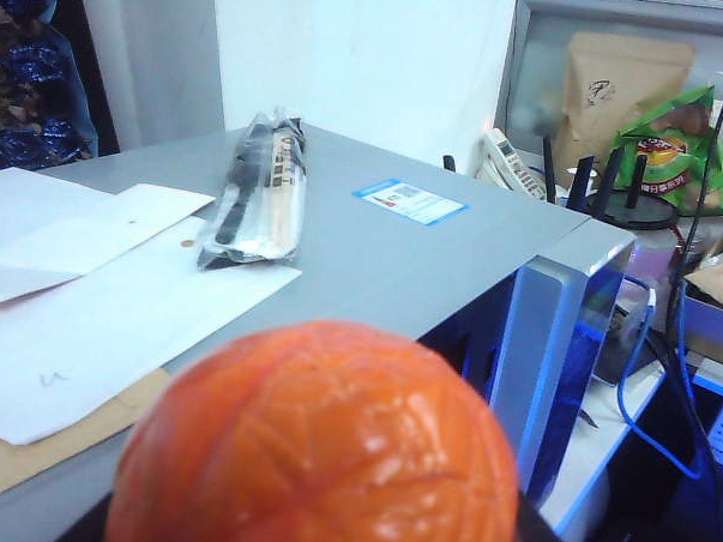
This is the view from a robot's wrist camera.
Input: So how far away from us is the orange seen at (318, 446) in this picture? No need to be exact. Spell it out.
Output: Seven centimetres.
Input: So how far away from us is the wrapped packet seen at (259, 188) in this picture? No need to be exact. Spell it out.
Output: Thirty-three centimetres.
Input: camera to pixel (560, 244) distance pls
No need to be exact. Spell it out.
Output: Thirty-one centimetres.
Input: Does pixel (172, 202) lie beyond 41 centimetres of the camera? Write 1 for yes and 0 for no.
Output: 0
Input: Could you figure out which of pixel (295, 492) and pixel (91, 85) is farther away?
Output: Pixel (91, 85).
